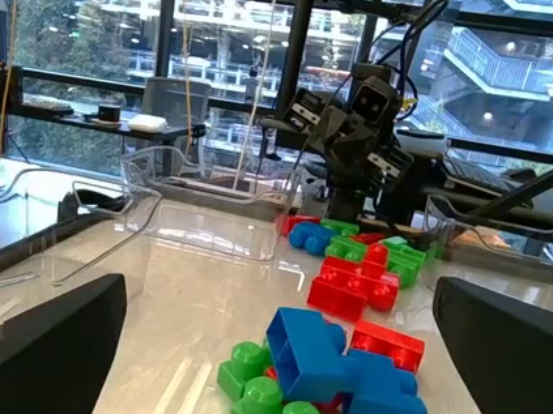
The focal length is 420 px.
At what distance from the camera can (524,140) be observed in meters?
3.35

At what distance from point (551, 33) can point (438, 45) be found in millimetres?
706

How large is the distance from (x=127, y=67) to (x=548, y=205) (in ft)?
10.22

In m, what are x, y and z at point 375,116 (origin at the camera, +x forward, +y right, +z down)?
(0.596, 0.132, -0.122)

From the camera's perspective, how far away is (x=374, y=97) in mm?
598

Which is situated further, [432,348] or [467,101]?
[467,101]

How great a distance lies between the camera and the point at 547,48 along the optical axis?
3.16 meters

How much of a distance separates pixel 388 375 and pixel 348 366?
0.151 ft

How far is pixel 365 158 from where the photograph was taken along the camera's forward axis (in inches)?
23.16

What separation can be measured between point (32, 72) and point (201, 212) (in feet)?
10.82

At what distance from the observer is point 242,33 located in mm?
3210

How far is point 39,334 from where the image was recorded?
0.07 meters

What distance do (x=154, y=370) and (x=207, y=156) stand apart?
9.240ft

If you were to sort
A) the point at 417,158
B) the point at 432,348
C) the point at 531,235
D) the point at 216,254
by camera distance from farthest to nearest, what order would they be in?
the point at 417,158, the point at 531,235, the point at 216,254, the point at 432,348

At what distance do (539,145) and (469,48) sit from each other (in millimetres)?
890

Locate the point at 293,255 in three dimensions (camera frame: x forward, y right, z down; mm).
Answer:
(638, 23, 73)

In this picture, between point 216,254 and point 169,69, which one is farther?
point 169,69

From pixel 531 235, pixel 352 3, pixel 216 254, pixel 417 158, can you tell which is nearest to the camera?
pixel 216 254

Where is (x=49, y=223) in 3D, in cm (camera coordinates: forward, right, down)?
(56.0, -31.9, 2.4)

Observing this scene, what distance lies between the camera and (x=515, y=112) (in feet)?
10.80

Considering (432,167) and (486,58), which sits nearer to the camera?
(432,167)

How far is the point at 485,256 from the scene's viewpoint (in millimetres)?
752

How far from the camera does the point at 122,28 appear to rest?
3.21 meters
